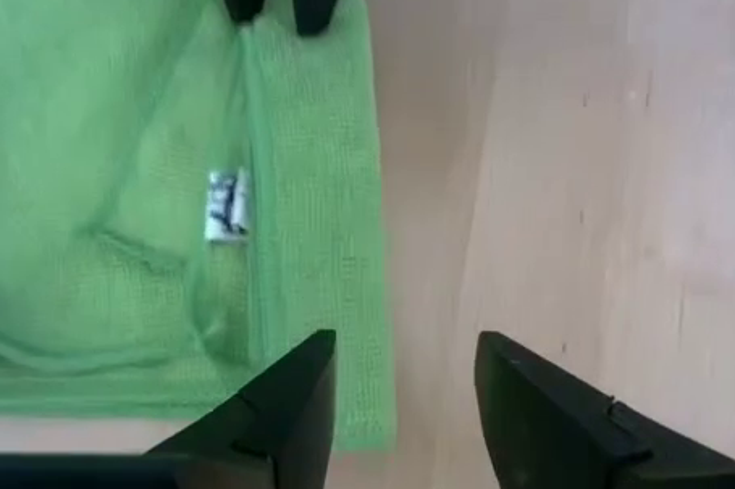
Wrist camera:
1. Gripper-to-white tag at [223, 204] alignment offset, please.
Left 5.3 cm / up 1.9 cm.
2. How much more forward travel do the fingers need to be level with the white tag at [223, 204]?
About 6.4 cm.
